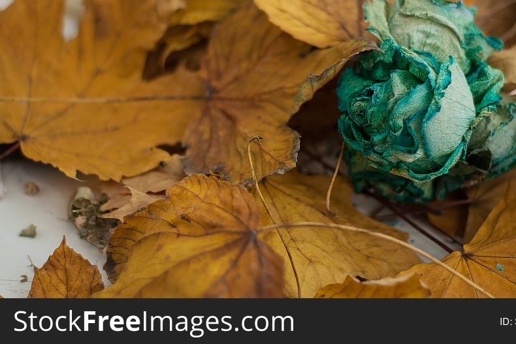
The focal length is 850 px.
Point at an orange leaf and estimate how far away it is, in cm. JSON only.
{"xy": [66, 276], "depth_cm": 26.0}
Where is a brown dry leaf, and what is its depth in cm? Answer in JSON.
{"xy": [255, 96], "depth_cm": 30.0}
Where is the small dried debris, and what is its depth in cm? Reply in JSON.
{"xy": [91, 217], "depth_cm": 29.0}
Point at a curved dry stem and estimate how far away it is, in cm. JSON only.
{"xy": [383, 237], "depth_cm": 26.1}
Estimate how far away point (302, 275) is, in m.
0.263
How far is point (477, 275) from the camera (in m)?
0.270
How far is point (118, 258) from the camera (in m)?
0.268
